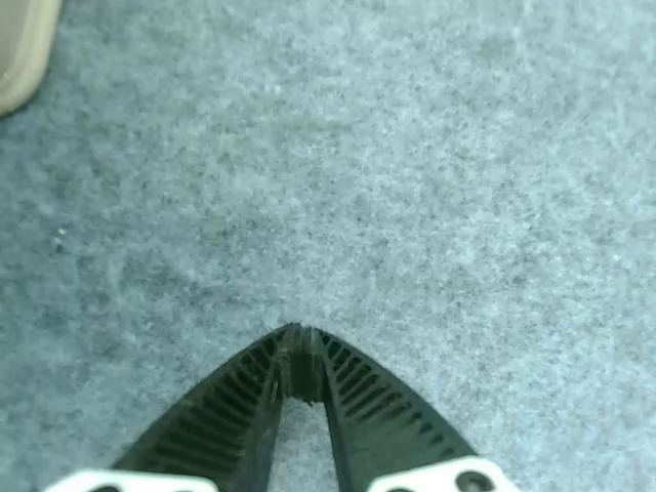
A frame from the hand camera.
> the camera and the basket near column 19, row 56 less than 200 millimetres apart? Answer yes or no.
Yes
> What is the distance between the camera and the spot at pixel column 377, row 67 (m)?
It's about 0.137 metres away.
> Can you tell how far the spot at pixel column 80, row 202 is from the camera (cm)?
It's about 12.4 centimetres away.
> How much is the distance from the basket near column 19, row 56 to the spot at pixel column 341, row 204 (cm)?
It's about 9.1 centimetres.
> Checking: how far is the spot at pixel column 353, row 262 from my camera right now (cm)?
Roughly 13.3 centimetres.
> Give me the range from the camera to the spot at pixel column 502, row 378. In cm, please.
Roughly 13.6 centimetres.
